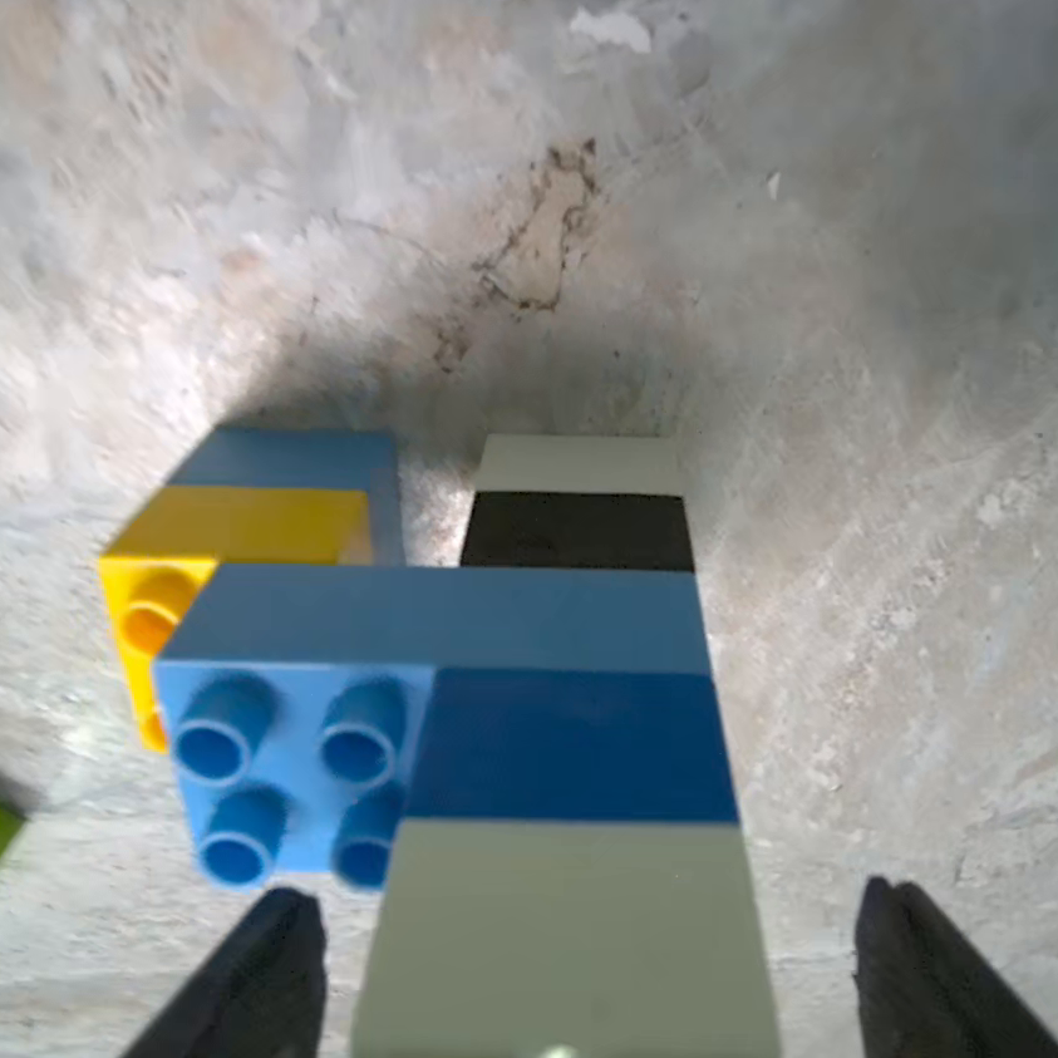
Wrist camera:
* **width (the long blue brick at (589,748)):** 16 mm
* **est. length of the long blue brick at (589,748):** 31 mm
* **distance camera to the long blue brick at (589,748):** 87 mm
